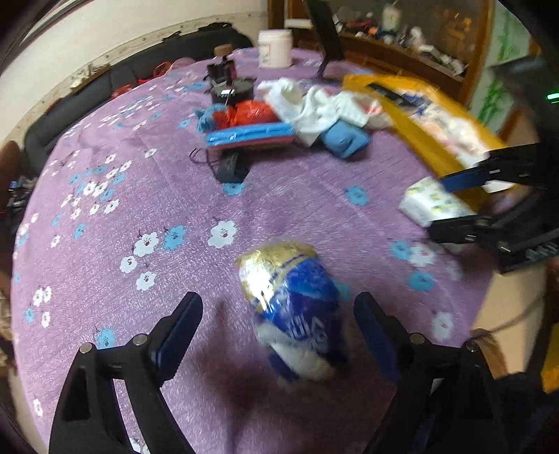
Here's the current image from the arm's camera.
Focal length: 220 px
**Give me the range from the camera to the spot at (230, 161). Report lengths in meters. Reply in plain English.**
The estimated depth of the spot at (230, 161) from the camera is 0.189 metres.

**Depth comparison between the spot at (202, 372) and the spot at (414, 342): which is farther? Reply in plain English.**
Looking at the spot at (202, 372) and the spot at (414, 342), the one further back is the spot at (202, 372).

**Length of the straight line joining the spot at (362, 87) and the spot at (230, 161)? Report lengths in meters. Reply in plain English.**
The spot at (230, 161) lies at a distance from the spot at (362, 87) of about 0.258 metres.

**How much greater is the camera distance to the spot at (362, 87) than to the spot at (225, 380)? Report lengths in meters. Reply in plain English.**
Along the optical axis, the spot at (362, 87) is offset behind the spot at (225, 380) by 0.158 metres.

